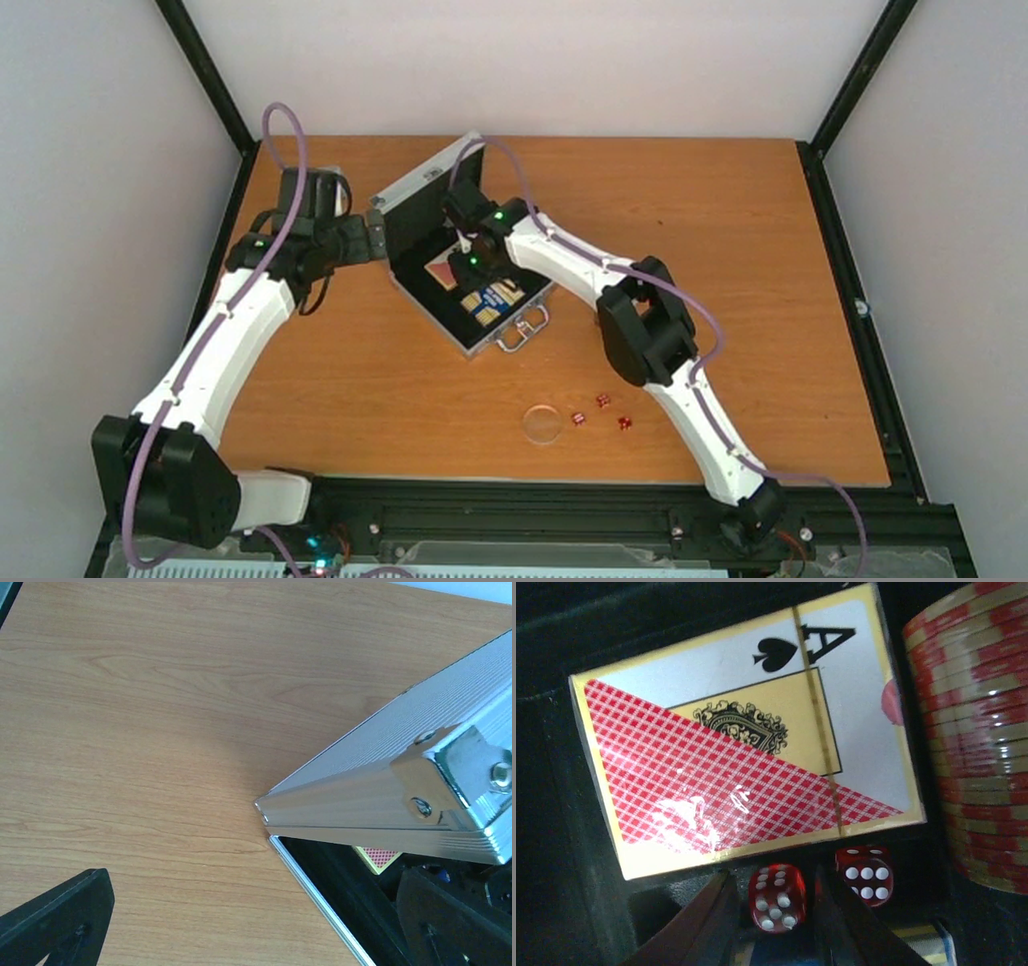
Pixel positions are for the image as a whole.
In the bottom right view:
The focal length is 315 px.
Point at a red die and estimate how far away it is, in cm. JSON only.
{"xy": [777, 899], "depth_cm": 8.9}
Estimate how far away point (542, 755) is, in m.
0.116
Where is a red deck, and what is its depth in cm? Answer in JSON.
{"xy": [741, 774], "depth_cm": 8.7}
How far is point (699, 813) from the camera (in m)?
0.090
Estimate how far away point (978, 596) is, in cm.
6.2
